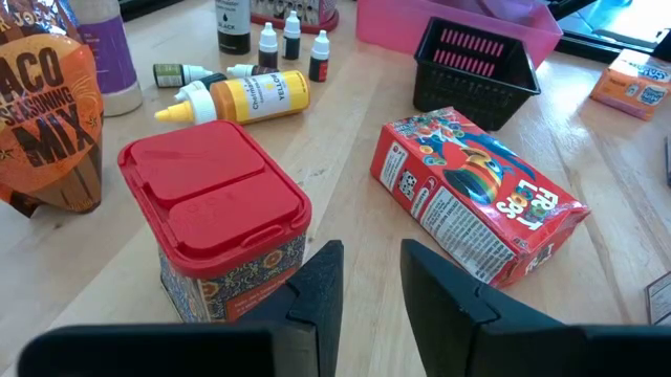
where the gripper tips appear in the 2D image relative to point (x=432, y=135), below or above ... below
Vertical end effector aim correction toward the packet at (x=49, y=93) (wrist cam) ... up
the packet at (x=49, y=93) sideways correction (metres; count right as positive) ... -0.149
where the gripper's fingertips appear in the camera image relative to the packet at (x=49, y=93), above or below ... below
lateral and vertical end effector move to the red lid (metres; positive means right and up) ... (-0.048, 0.012)
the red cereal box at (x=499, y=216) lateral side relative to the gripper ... right
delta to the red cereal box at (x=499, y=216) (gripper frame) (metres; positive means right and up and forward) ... (0.078, -0.020, 0.073)
